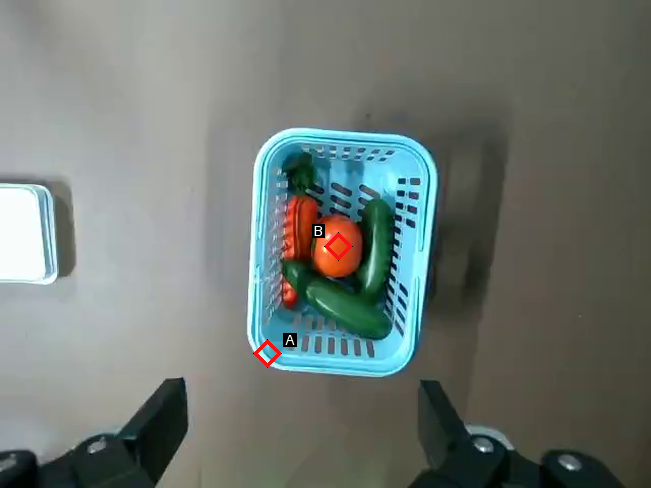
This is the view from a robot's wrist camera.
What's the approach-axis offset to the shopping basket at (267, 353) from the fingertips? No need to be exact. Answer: about 12 inches
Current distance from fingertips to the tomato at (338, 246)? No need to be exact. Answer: about 14 inches
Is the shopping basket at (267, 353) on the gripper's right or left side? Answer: left
